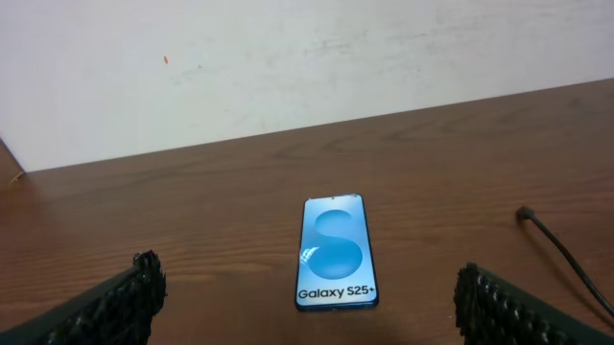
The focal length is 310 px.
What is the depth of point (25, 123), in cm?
55.6
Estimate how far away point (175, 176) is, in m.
0.516
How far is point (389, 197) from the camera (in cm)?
39.4
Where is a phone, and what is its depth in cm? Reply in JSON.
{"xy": [336, 272], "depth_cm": 29.6}
